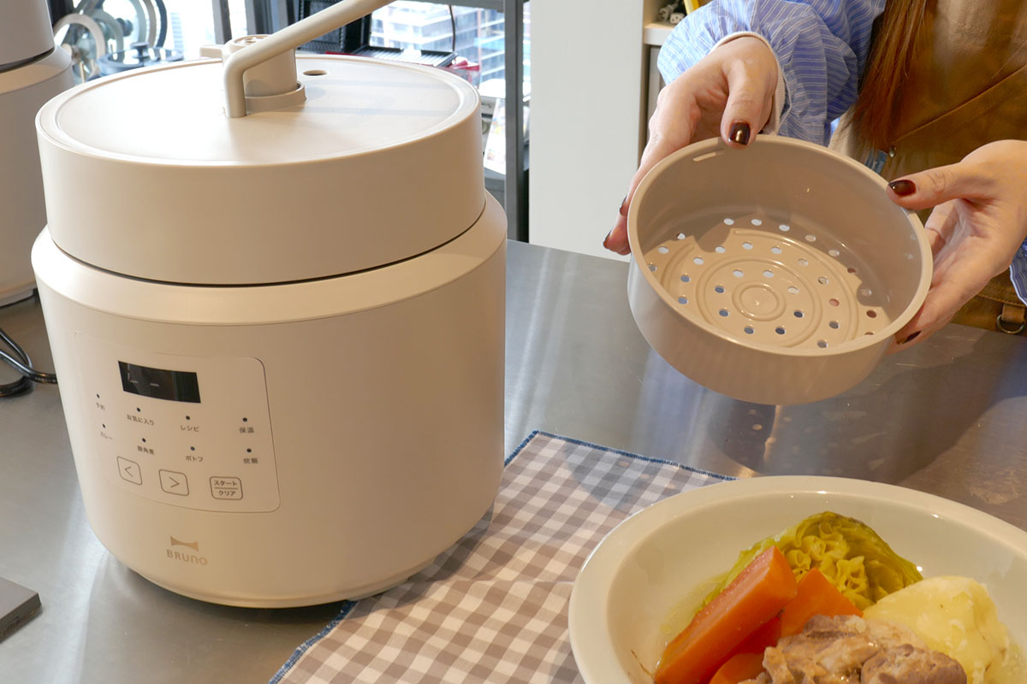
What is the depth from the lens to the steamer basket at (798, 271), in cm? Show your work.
Opposite edges: (628, 273), (932, 273)
Physical size across the line of sight ≈ 16.6 cm
Size in the image = 932 - 628 = 304 px
Focal length ≈ 1200 px
Distance = focal length × physical size / size in the image = 1200 × 16.6 / 304 = 65.5 cm
